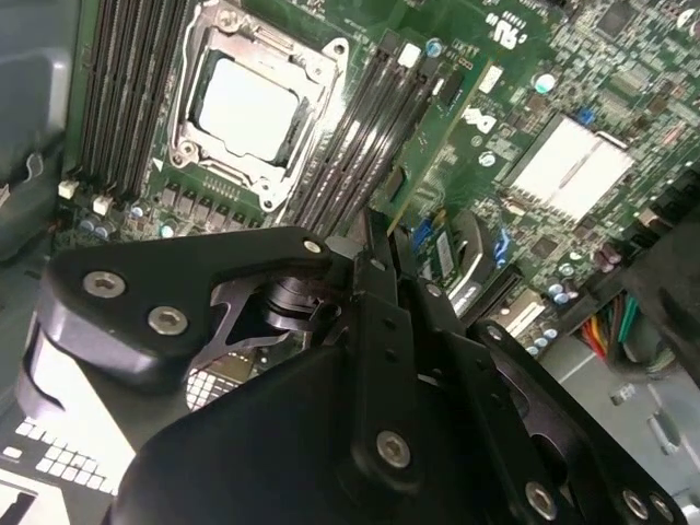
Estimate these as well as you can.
Give me the depth of the processor socket @ [256, 92]. Report lengths in m.
About 0.213 m.
Set the gripper width for the processor socket @ [256, 92]: how wide is it? Report lengths in m.
Something like 0.074 m.
